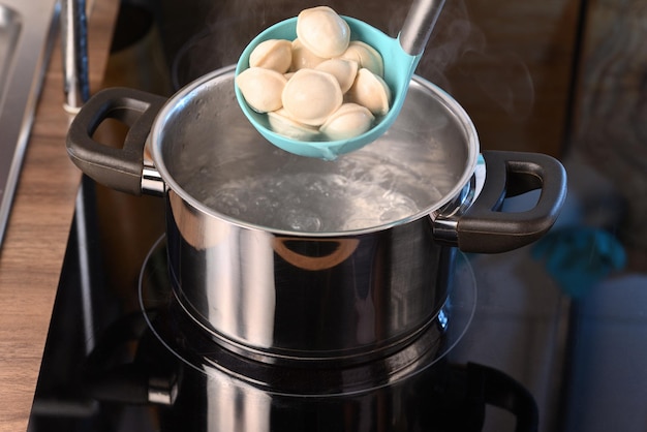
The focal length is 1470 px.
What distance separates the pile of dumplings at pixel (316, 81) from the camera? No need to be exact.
87cm
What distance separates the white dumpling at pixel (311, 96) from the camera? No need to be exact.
87cm
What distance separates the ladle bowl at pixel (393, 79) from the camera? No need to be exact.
90cm
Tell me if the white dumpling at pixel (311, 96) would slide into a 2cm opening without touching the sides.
no
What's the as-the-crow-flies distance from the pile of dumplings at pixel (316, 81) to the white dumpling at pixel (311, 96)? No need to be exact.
1cm
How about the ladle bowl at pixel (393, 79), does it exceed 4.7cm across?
yes
